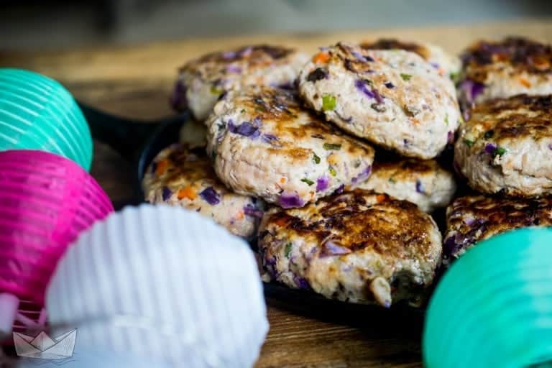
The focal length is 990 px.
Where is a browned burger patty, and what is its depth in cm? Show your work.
Position in the image: (352, 248)
Edges: (259, 241), (440, 254)
Apparent size = sqrt((440 - 259)^2 + (254 - 241)^2) = 181 px
Actual size: about 7.0 cm
Distance from the camera = focal length * actual size / apparent size = 990 * 7.0 / 181 = 38.3 cm
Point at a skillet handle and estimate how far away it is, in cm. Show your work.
Position in the image: (121, 130)
Edges: (88, 124), (182, 120)
Apparent size = sqrt((182 - 88)^2 + (124 - 120)^2) = 94 px
Actual size: about 4.7 cm
Distance from the camera = focal length * actual size / apparent size = 990 * 4.7 / 94 = 49.5 cm
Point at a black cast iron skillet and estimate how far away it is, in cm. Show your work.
Position in the image: (167, 134)
Edges: (81, 103), (420, 324)
Apparent size = sqrt((420 - 81)^2 + (324 - 103)^2) = 405 px
Actual size: about 19.6 cm
Distance from the camera = focal length * actual size / apparent size = 990 * 19.6 / 405 = 47.9 cm
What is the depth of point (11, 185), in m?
0.34
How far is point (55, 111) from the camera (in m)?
0.42
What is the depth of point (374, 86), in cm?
40.1
